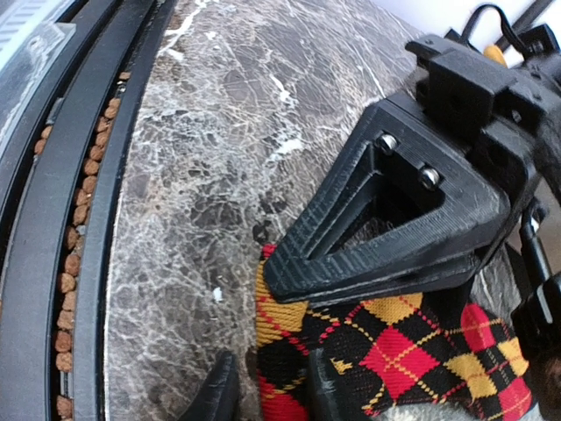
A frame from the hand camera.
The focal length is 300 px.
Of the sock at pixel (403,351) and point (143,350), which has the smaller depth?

Point (143,350)

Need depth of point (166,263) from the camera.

About 10.7 centimetres

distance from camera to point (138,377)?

About 8.3 centimetres

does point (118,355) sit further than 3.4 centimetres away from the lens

Yes

